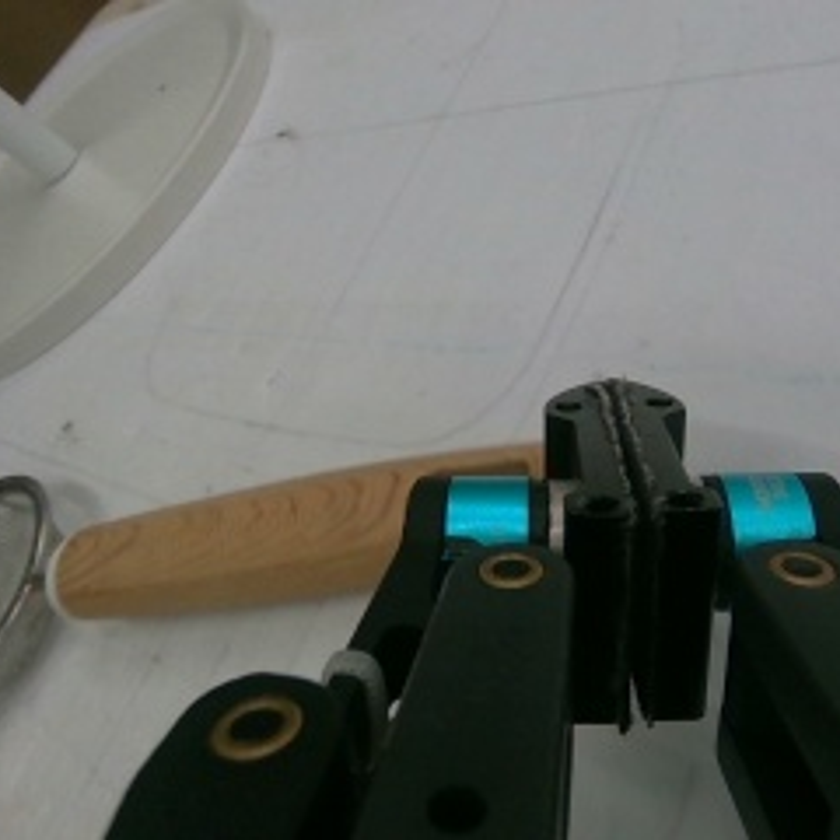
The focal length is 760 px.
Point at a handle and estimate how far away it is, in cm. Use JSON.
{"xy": [243, 533], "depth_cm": 14.1}
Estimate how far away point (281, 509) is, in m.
0.138
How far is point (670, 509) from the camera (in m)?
0.072
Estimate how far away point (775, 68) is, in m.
0.156
